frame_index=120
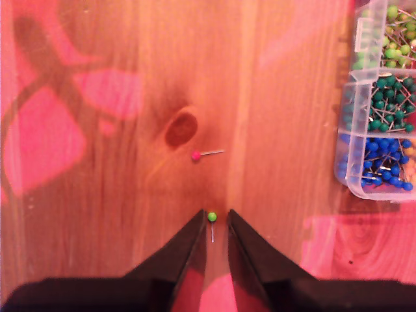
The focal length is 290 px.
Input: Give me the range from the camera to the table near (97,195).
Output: The table near (97,195) sits about 12.6 cm away.
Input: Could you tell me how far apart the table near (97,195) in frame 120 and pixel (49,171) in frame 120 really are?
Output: Approximately 2.2 cm.
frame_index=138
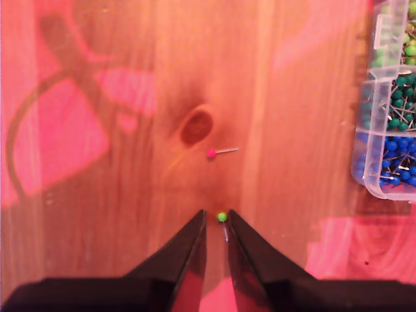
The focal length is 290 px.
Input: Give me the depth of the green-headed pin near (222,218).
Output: About 13.3 cm from the camera.
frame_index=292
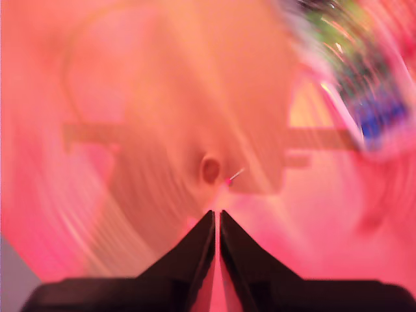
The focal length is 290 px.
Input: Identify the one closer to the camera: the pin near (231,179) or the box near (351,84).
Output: That's the box.
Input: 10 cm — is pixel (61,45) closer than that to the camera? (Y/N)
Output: N
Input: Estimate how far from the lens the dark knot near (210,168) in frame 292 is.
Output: Roughly 17.8 cm from the viewpoint.
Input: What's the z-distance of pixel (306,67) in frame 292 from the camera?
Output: I'd estimate 15.8 cm.
